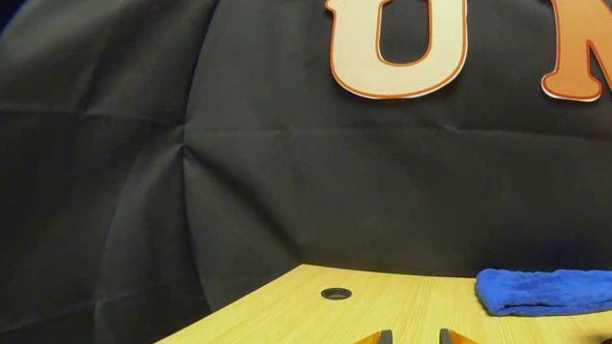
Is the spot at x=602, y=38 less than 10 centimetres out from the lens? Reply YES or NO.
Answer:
NO
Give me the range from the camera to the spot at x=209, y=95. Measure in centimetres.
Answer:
About 70.4 centimetres
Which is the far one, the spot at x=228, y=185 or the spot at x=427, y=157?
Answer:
The spot at x=228, y=185
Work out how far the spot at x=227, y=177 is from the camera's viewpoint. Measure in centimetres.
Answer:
About 70.9 centimetres
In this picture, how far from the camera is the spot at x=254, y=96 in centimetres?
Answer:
About 70.3 centimetres
